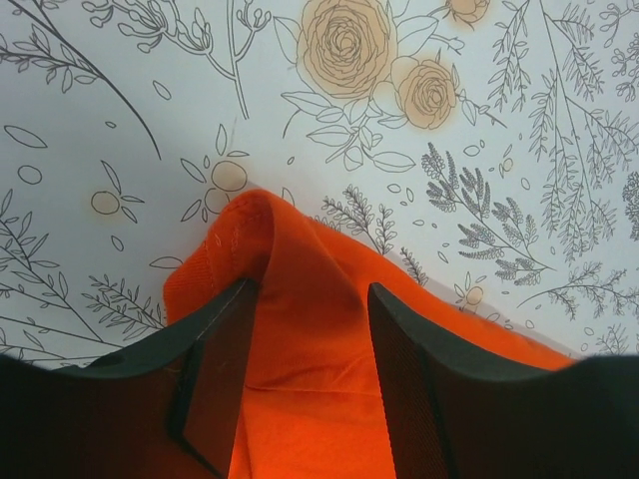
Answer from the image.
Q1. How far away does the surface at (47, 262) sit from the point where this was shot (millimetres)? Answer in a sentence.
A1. It's 129mm away.

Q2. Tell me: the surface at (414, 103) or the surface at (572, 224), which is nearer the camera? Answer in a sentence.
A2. The nearer one is the surface at (414, 103).

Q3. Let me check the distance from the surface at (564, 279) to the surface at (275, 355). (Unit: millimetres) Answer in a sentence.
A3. They're about 174mm apart.

